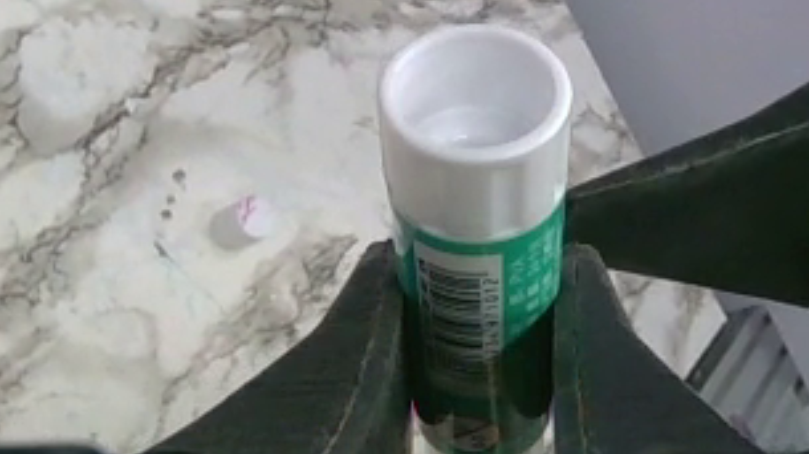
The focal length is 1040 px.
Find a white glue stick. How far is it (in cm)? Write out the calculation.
Pixel: (473, 99)
Edges: (401, 264), (558, 264)
Apparent size = 558 - 401 = 157 px
Actual size ≈ 1.7 cm
Distance from the camera = focal length · actual size / apparent size = 1040 · 1.7 / 157 = 11.3 cm
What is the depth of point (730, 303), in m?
0.808
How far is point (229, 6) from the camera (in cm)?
51.3
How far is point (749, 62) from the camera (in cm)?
74.4
